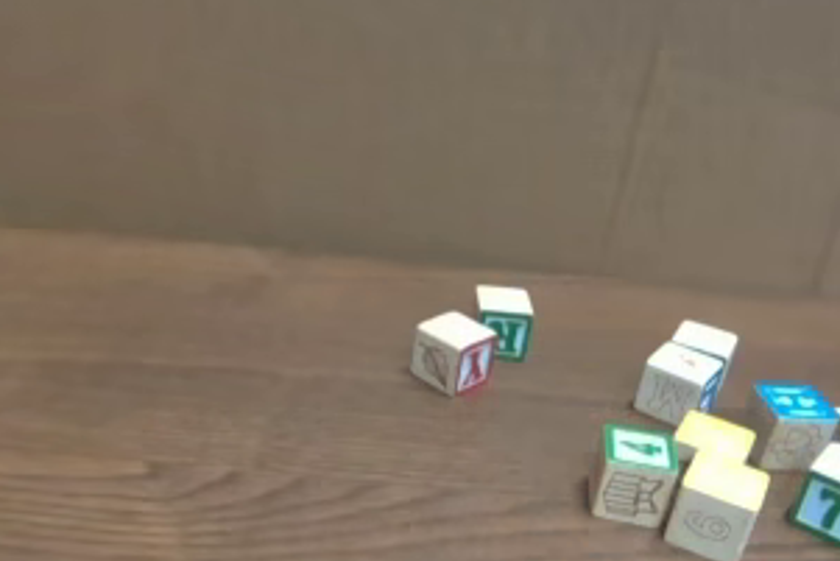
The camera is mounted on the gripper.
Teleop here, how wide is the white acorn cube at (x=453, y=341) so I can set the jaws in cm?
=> 4.0
